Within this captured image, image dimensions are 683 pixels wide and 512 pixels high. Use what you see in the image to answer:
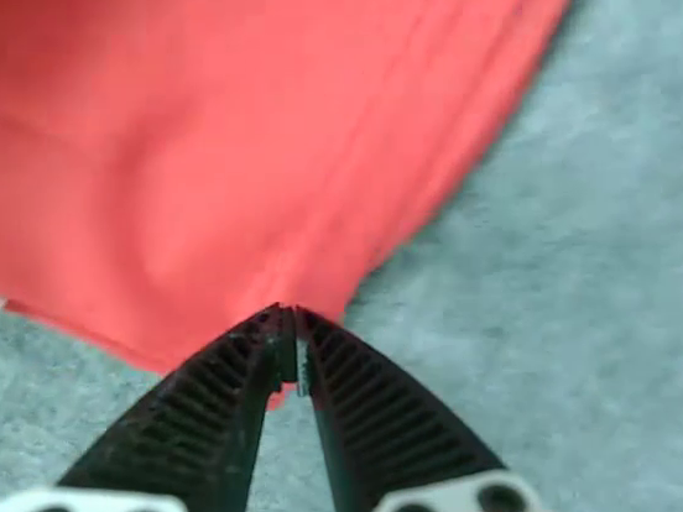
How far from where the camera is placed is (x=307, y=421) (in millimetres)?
187

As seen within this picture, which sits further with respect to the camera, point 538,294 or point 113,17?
point 538,294

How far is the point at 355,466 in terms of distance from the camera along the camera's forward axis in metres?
0.09

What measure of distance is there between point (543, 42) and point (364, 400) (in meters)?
0.10

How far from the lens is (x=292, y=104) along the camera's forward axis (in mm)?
147

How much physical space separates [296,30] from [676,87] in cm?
10.1

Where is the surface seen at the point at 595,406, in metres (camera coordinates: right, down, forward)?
(0.084, 0.050, 0.189)

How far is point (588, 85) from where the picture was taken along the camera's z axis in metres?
0.15

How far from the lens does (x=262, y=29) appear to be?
0.460 ft

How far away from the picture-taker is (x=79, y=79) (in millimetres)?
145

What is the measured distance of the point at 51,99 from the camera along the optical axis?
0.15 metres

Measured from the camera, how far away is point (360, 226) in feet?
0.51

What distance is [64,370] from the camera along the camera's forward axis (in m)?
0.18

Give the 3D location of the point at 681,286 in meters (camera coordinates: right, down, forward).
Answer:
(0.104, 0.009, 0.174)

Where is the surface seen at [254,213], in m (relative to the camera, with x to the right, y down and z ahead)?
(-0.024, -0.012, 0.155)

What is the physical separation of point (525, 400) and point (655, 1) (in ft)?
0.40

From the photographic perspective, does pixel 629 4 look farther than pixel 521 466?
No

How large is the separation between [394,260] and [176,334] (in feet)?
0.22

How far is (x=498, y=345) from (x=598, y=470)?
66 millimetres

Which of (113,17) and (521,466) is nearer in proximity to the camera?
(113,17)

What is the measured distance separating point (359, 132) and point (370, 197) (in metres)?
0.02
